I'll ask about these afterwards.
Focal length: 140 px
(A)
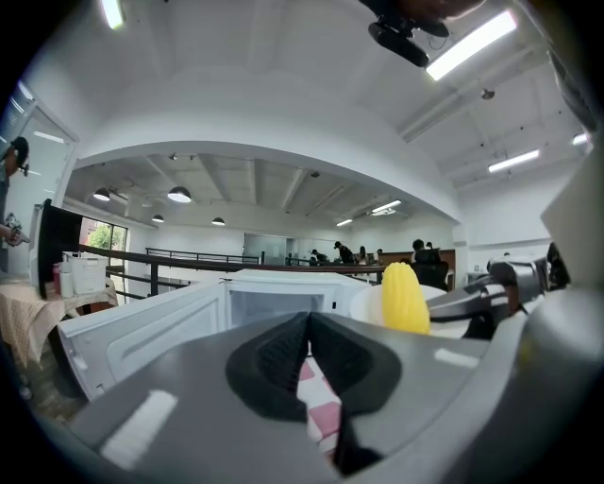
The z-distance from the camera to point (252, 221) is 4.58 m.
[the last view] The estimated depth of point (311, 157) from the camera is 1.42 m.
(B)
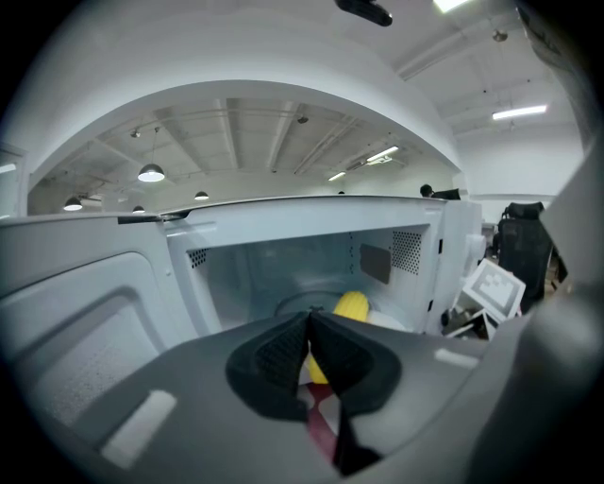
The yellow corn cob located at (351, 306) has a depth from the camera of 0.20 m.
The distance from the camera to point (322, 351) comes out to 0.09 m.
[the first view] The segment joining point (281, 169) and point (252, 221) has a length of 2.11 m.
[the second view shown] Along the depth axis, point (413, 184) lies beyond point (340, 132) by 0.89 m.
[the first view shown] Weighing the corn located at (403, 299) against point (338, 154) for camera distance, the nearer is the corn located at (403, 299).
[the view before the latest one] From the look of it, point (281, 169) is 3.18 m from the camera.
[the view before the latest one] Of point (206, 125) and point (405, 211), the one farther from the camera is point (405, 211).
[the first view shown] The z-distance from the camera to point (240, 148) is 1.25 m.
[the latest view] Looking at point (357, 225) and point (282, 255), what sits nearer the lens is point (357, 225).
